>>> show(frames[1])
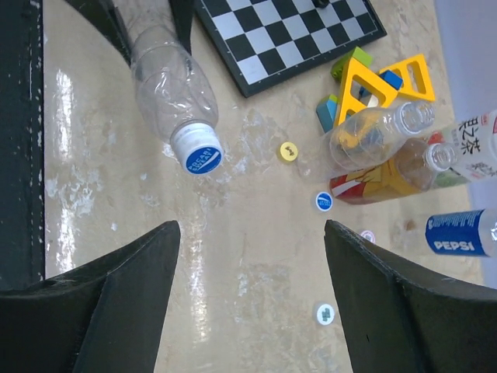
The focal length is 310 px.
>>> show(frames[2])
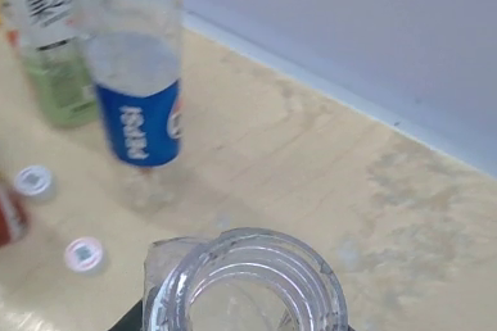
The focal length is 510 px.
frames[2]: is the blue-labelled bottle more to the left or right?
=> left
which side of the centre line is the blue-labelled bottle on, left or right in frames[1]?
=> right
